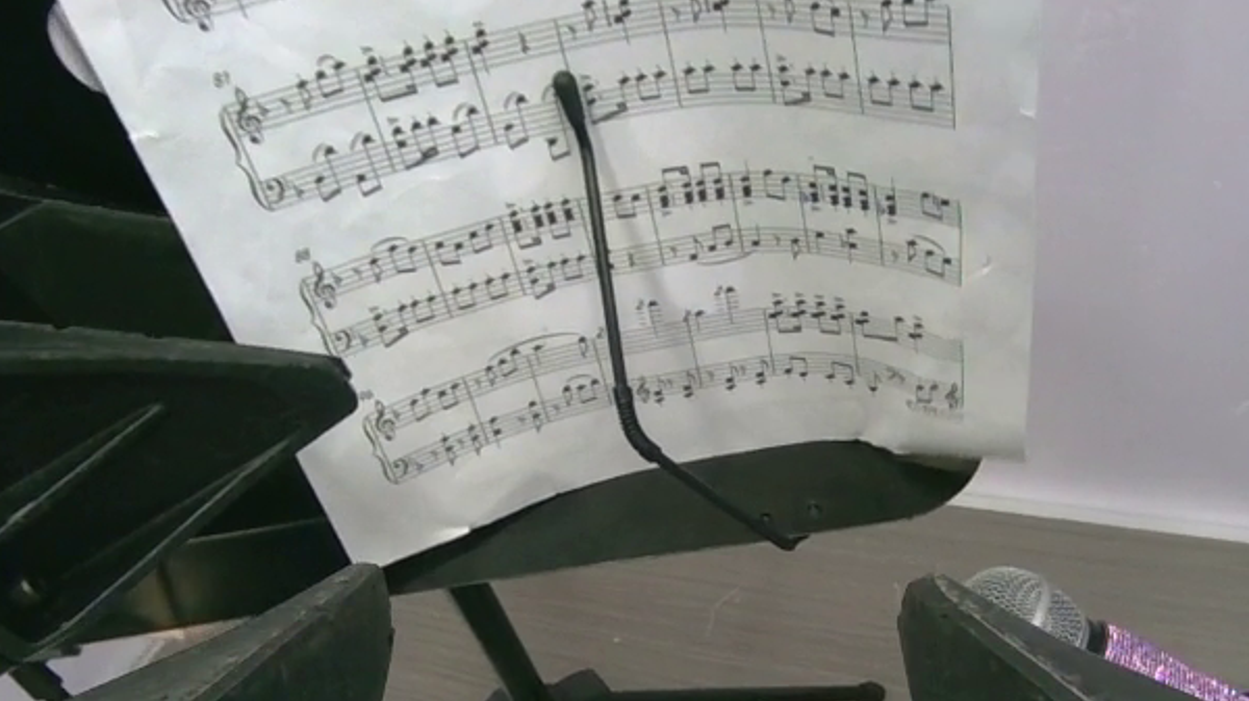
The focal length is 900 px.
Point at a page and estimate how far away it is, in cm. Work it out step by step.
Location: (810, 109)
Opposite edges: (200, 268), (1031, 268)
Size in pixels = 1031 - 200 = 831 px
Actual size ≈ 19.0 cm
Distance from the camera = focal length · actual size / size in pixels = 900 · 19.0 / 831 = 20.6 cm
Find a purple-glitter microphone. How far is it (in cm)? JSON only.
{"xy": [1037, 591], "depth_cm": 37.9}
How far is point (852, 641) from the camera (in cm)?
74.0
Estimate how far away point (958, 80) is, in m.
0.168
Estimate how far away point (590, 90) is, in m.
0.211
